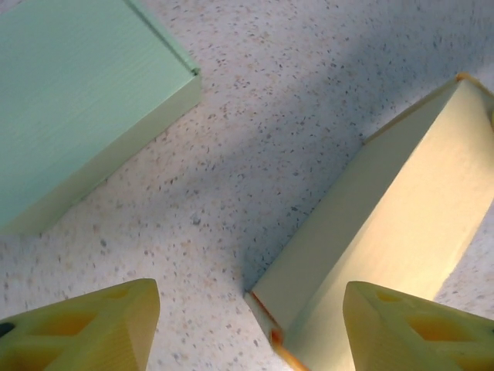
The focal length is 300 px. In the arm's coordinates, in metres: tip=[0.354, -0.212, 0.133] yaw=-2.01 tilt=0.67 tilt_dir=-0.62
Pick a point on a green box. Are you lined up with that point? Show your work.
Green box: pixel (96, 79)
Going straight down, the gripper lands at: (227, 265)
Error right in the picture ≈ -0.084 m
Error up in the picture ≈ 0.112 m
Picture right, in the arm's axes = (cos(yaw), sin(yaw)) = (cos(-2.01), sin(-2.01)) = (-0.425, -0.905)
Picture up, in the arm's axes = (-sin(yaw), cos(yaw)) = (0.905, -0.425)
Move = error right × picture right + error up × picture up = -0.084 × (-0.425, -0.905) + 0.112 × (0.905, -0.425) = (0.137, 0.028) m
Target = tip + move = (0.354, -0.212) + (0.137, 0.028) = (0.491, -0.184) m
Distance to move = √(0.137² + 0.028²) = 0.140 m
Lined up (within 0.02 m)? 0.140 ≥ 0.02, so no
